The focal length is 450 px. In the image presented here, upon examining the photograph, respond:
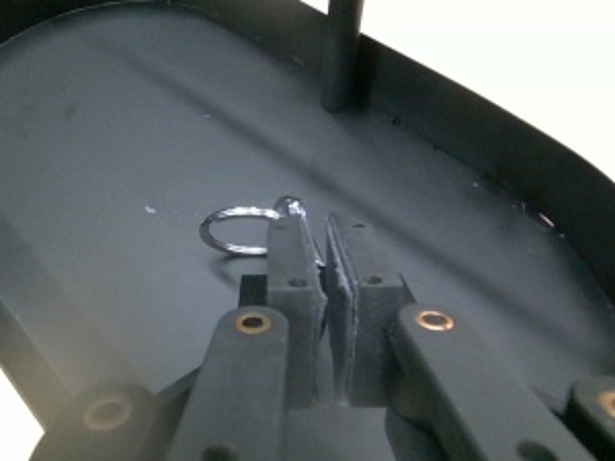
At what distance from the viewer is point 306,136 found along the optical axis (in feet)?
0.583

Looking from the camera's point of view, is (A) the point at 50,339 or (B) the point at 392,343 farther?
(A) the point at 50,339

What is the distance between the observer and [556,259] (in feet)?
0.502

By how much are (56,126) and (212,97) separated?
67 millimetres

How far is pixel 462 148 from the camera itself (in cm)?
16.8

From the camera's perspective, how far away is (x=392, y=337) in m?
0.075

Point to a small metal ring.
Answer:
[236, 230]

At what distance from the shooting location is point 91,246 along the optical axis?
0.152 m

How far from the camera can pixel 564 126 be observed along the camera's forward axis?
0.190 metres

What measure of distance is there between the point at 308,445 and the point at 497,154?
0.113 meters

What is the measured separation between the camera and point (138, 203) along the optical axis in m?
0.161

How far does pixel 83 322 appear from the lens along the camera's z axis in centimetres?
13.9

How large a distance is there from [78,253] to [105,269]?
0.013m

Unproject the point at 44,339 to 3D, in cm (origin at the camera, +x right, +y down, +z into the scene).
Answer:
(-8.4, 3.5, 13.6)

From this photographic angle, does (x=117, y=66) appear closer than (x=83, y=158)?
No

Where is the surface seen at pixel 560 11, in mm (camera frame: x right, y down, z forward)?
(126, -110, 229)

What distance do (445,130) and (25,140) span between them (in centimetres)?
16.7

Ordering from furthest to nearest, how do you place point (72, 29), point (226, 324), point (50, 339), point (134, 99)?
1. point (72, 29)
2. point (134, 99)
3. point (50, 339)
4. point (226, 324)
